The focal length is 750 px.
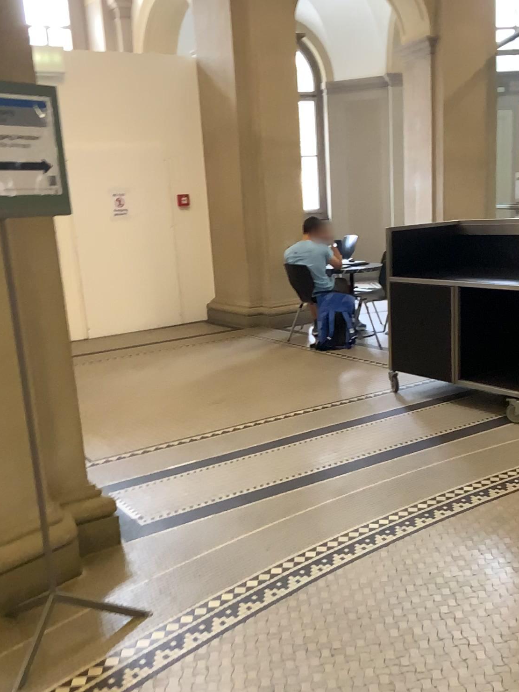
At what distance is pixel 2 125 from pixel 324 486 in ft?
7.54

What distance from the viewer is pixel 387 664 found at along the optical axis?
2259 mm

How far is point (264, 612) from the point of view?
260 centimetres

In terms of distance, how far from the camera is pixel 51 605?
9.03 ft

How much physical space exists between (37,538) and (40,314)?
2.89ft

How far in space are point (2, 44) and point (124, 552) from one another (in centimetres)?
206

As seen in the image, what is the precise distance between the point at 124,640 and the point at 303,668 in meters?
0.63

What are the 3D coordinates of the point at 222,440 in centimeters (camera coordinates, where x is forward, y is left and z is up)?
(461, 23, -59)

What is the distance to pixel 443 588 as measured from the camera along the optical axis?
8.79 ft

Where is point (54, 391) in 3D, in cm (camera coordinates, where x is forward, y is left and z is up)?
(313, 85, -19)

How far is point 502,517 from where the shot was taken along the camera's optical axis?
3.23m

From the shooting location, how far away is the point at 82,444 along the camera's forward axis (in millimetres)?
4571

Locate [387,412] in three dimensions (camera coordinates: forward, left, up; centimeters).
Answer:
(492, -85, -44)

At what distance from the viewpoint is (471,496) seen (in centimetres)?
348

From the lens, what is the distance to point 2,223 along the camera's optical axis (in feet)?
9.03

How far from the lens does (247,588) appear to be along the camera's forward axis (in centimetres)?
278

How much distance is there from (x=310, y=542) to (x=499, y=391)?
2.21m
